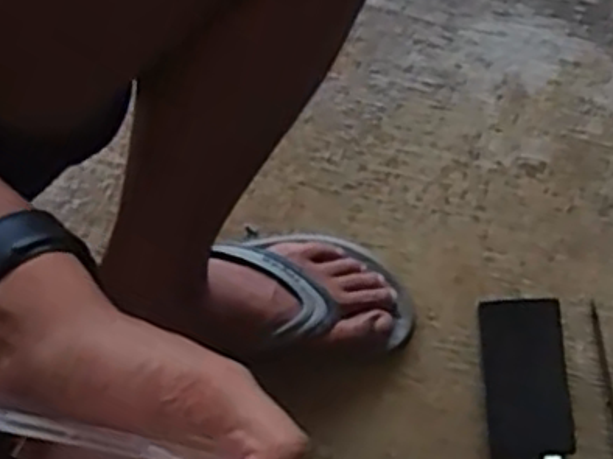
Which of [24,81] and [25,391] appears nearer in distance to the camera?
[25,391]

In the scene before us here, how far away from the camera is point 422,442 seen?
0.737 metres

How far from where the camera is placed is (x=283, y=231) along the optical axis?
0.789 metres

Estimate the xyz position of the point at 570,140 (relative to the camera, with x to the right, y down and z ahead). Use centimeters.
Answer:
(24.4, -8.2, 81.2)

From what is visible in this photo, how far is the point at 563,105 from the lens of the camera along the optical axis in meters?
0.822

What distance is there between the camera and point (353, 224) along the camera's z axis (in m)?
0.789

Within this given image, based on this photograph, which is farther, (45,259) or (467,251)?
(467,251)

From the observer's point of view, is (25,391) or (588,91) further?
(588,91)

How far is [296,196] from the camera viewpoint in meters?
0.797

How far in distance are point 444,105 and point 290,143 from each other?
147mm

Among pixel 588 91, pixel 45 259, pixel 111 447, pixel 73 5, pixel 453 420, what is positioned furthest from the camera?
pixel 588 91

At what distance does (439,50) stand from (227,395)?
60.9 cm

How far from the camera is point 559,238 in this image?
786 mm

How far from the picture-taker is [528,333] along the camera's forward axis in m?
0.755

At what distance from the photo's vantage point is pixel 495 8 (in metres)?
0.845

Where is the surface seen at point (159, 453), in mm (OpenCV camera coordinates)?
(-48, 73, 287)

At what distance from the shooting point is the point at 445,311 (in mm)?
766

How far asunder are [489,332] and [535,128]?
199mm

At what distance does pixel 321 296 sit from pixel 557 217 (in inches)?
9.27

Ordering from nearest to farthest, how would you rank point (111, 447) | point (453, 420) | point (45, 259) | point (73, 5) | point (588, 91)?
point (111, 447) → point (45, 259) → point (73, 5) → point (453, 420) → point (588, 91)

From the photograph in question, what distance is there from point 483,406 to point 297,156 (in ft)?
0.904

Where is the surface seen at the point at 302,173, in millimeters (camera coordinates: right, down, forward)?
(-3, -50, 799)

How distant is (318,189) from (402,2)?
20.1 centimetres
